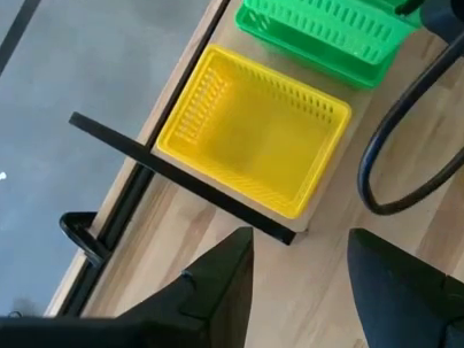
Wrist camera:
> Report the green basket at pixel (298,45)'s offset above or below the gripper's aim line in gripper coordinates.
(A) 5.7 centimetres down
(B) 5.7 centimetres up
B
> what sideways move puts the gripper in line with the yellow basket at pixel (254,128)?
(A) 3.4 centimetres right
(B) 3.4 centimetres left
B
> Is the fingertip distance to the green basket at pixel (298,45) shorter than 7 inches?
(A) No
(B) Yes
A
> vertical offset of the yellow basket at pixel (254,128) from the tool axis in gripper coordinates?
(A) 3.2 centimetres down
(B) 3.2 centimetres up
A
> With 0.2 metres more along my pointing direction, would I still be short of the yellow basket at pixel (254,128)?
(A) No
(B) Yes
B
